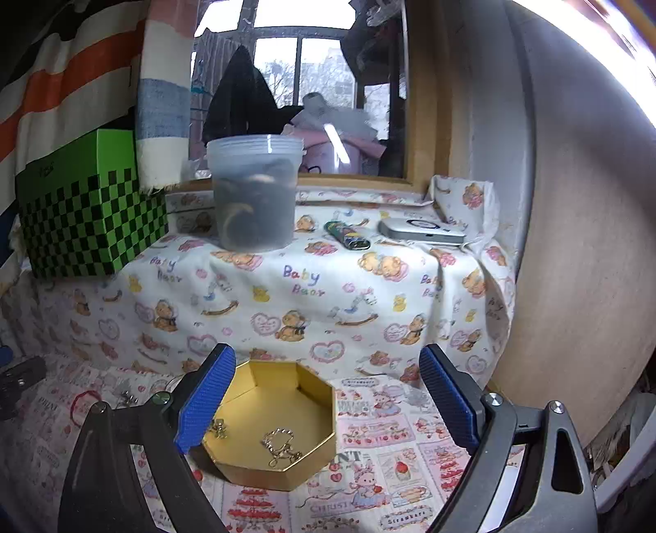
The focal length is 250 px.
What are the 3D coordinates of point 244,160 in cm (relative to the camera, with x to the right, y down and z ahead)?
(-6.9, -9.6, 18.4)

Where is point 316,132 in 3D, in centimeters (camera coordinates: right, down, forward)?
(-1.8, -22.2, 34.3)

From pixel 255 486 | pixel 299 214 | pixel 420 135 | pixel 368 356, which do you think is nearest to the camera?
pixel 255 486

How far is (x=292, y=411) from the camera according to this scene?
21.7cm

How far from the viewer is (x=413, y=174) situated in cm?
35.1

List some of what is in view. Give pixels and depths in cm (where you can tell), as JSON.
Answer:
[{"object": "gold chain", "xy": [282, 445]}, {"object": "lighter", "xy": [348, 236], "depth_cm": 24.3}, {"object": "red bracelet", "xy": [84, 405]}, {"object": "small gold charm", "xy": [219, 429], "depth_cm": 18.1}, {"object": "lidded plastic tub", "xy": [256, 192], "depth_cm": 20.0}]

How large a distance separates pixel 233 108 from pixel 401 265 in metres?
0.432

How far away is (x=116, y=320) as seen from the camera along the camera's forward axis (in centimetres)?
20.6

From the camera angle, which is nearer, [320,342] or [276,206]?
[276,206]

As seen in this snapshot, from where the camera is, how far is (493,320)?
0.271 meters

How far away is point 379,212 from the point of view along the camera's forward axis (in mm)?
316

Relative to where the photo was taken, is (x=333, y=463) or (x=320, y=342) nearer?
(x=333, y=463)

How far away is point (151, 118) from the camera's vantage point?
0.159 meters

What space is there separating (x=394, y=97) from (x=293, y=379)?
1.506ft

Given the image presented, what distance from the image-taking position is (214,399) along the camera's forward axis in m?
0.079

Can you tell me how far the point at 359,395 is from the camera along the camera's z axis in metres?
0.247

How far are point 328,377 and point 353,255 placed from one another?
0.473ft

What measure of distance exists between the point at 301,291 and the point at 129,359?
0.244 metres
